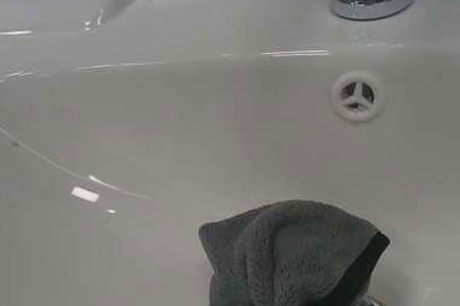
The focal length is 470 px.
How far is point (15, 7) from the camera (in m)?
0.336
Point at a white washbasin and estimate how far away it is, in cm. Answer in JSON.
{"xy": [60, 163], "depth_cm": 31.5}
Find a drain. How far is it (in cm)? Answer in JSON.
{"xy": [357, 91], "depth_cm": 25.0}
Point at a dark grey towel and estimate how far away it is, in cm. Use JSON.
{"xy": [292, 263], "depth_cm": 18.6}
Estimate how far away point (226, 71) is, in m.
0.266
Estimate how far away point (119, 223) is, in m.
0.316
